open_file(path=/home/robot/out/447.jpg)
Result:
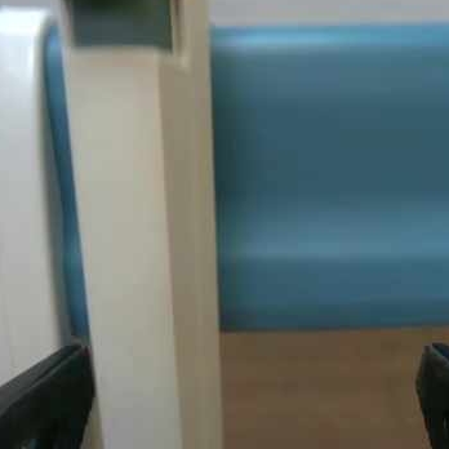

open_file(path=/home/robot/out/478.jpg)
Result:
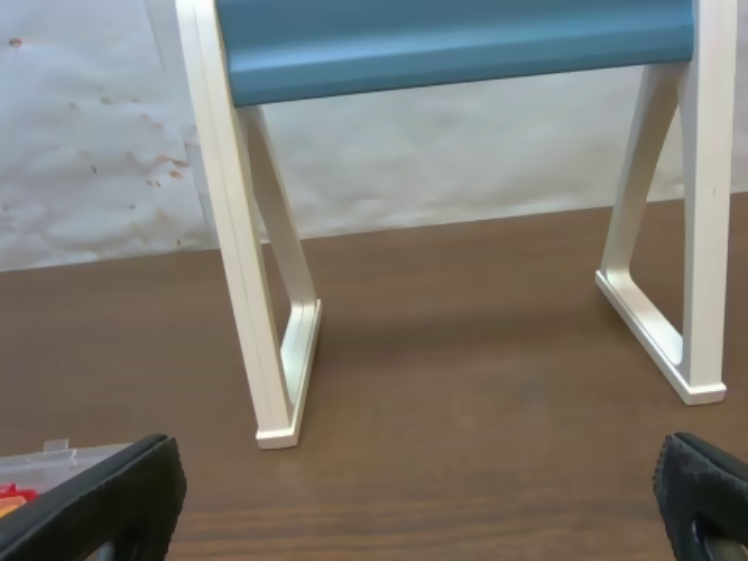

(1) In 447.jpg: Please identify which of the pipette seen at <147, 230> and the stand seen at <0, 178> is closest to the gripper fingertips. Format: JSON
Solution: {"value": "pipette"}
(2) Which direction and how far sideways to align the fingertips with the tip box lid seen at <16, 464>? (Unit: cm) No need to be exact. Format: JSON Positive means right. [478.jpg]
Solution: {"right_cm": -28}
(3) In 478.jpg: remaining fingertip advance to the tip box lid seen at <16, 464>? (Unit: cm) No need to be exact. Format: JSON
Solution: {"value_cm": 16}
